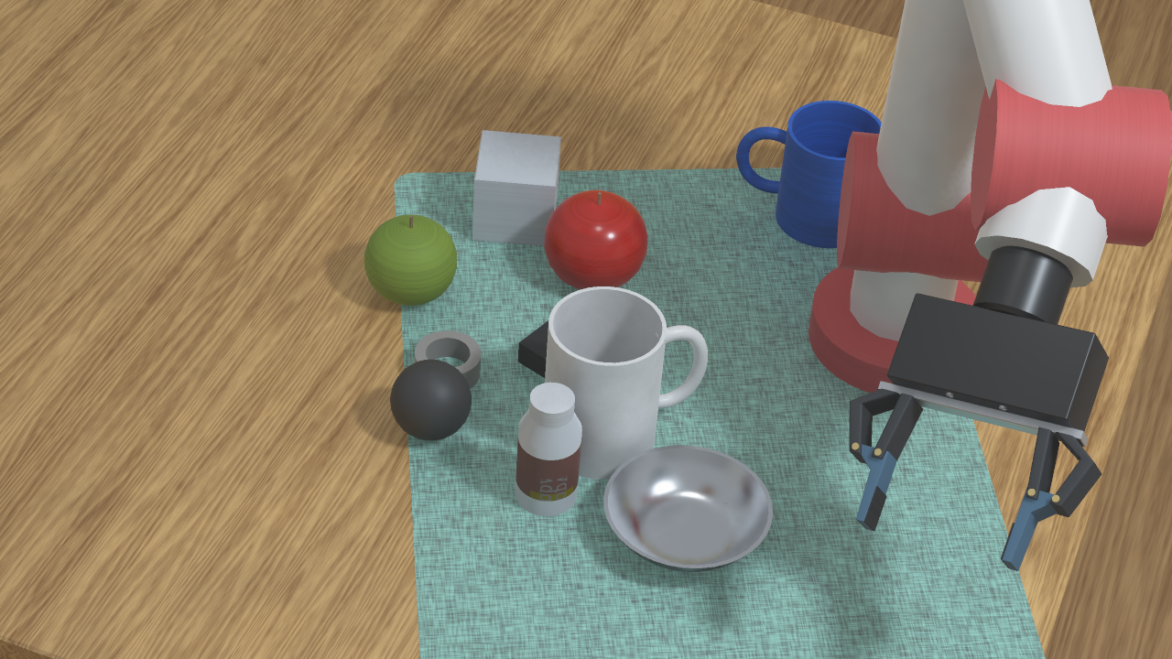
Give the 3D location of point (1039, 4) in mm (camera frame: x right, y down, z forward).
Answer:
(274, -196, 1448)

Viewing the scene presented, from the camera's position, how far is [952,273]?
168.3 centimetres

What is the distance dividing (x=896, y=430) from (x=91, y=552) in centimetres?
54.0

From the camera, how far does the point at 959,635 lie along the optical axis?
158.0cm

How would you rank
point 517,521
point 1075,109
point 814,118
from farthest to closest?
point 814,118 > point 517,521 > point 1075,109

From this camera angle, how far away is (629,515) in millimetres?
1630

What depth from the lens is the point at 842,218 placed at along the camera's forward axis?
67.35 inches

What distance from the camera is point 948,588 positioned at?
1.610m

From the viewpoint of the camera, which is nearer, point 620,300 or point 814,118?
point 620,300

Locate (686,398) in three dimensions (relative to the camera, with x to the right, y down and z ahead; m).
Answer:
(0.071, 0.049, 1.692)

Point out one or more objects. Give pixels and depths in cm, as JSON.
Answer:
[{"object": "mug", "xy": [809, 167], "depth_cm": 182.2}, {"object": "cube", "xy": [515, 187], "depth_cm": 181.1}]

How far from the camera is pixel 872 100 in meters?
2.015

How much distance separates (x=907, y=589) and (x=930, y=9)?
1.267 feet

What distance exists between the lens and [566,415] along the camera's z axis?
158.7cm

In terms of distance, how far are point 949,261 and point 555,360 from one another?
28.7 cm

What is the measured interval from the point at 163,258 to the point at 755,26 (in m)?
0.580

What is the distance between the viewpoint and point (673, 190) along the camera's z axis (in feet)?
6.264

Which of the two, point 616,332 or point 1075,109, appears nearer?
point 1075,109
